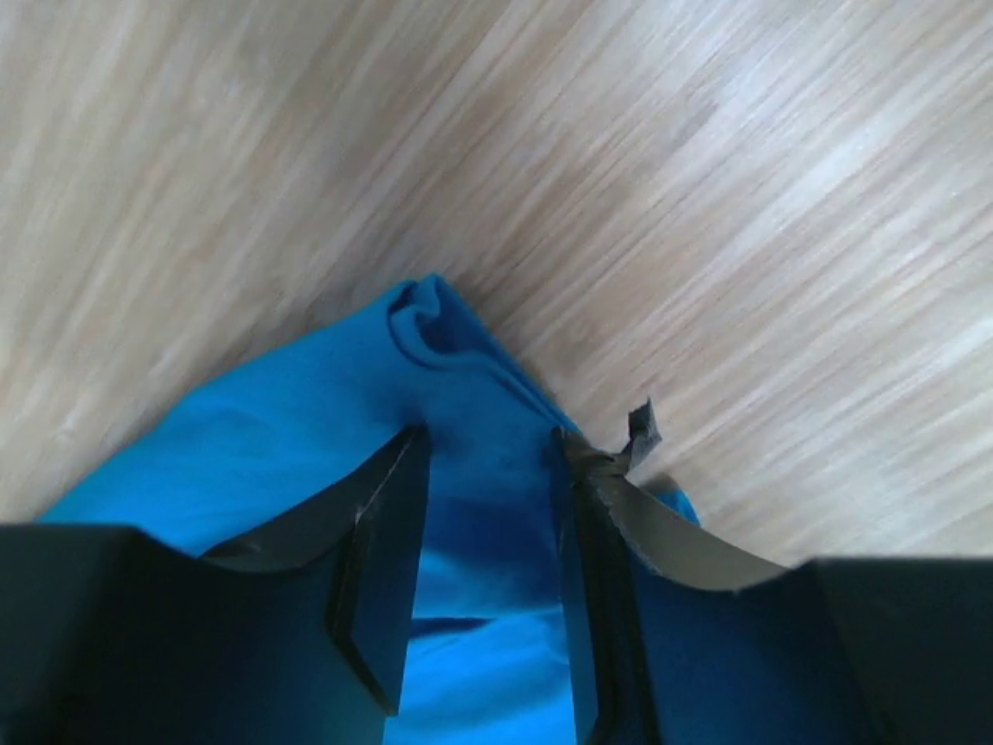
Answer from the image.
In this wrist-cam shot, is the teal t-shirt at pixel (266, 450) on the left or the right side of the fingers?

left

